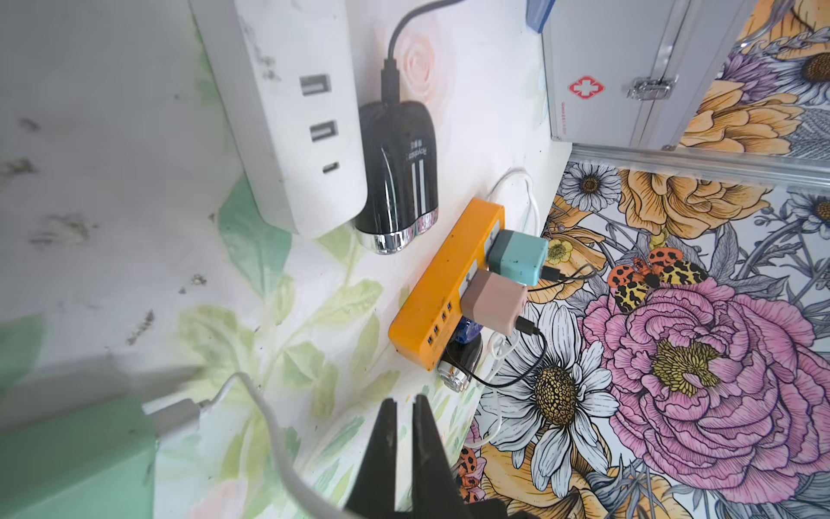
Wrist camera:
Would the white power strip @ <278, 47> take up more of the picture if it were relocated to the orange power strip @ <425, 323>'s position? no
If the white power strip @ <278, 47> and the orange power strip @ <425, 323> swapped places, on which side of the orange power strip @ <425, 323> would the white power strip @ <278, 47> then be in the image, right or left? right
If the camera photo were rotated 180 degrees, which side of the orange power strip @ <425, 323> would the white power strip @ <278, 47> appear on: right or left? right
